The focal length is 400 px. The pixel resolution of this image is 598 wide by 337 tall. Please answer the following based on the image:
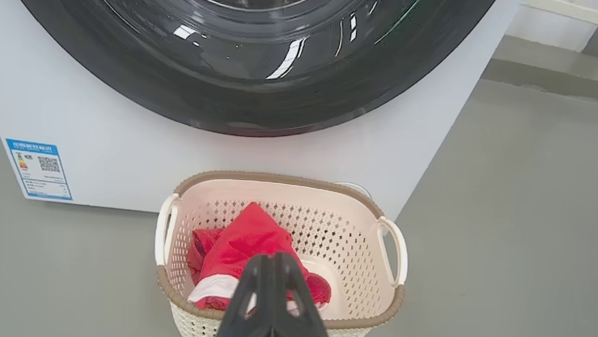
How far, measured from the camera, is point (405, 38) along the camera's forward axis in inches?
16.22

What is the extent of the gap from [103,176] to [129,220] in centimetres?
9.1

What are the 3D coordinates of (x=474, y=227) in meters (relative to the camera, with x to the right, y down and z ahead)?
(0.330, 0.113, 0.772)

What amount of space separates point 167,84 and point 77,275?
0.987ft

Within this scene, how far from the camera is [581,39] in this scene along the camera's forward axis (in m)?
1.526

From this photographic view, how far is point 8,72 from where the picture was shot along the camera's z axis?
1.444 feet

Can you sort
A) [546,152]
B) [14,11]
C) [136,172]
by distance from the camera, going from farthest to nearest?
1. [546,152]
2. [136,172]
3. [14,11]

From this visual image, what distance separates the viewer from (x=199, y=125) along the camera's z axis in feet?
1.516

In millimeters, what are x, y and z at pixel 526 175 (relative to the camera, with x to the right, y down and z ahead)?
(518, 18, 948)

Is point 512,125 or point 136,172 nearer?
point 136,172

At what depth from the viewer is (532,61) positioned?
1.337 meters

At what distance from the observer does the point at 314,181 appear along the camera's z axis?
1.861 ft

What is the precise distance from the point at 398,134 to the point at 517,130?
0.723 m

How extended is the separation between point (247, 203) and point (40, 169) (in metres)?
0.298

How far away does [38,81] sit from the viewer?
451mm

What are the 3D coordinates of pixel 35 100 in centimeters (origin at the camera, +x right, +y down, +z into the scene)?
(-32.4, -8.3, 46.7)

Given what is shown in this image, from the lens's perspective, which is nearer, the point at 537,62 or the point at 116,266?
the point at 116,266

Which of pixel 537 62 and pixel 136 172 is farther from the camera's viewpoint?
pixel 537 62

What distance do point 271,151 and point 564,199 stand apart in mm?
728

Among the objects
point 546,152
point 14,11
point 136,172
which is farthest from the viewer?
point 546,152

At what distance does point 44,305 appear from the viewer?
0.475m

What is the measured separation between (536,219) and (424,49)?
595 millimetres

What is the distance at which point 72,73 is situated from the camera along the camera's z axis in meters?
0.449
